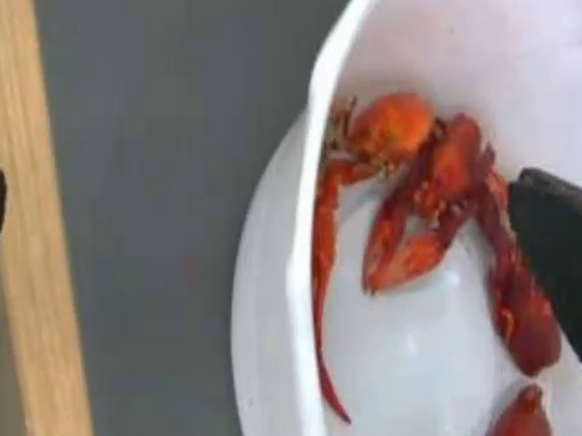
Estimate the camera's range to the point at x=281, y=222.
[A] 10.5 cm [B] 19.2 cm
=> [B]
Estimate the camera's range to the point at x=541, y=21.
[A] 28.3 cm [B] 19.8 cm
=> [A]
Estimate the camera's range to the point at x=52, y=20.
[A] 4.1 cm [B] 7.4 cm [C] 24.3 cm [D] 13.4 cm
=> [C]
